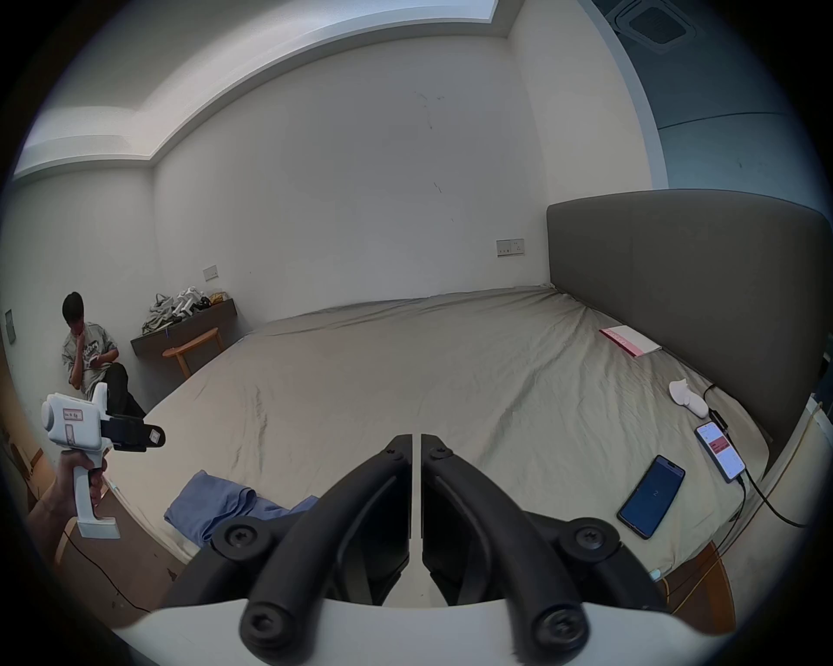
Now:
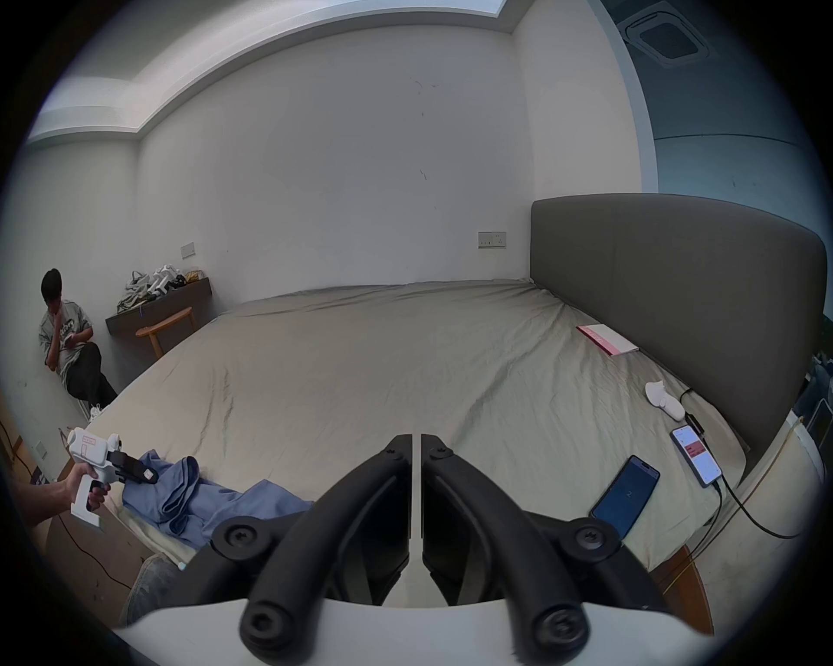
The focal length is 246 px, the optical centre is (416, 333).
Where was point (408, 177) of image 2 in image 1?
[424, 191]
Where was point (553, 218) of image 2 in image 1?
[569, 221]
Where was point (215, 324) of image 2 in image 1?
[242, 343]
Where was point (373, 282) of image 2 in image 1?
[396, 296]
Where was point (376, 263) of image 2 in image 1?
[398, 278]
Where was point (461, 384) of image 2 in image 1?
[490, 394]
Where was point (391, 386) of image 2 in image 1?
[422, 400]
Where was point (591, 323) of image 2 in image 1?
[614, 325]
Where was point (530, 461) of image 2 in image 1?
[560, 466]
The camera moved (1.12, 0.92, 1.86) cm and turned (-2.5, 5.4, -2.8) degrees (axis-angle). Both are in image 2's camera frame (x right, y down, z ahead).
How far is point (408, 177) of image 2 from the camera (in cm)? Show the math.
Match in image 1: (424, 191)
Lens distortion: too large to triangulate
Depth by eye: about 121.1 cm
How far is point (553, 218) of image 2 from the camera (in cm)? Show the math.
Match in image 1: (569, 221)
Lens distortion: too large to triangulate
Depth by eye: about 102.8 cm
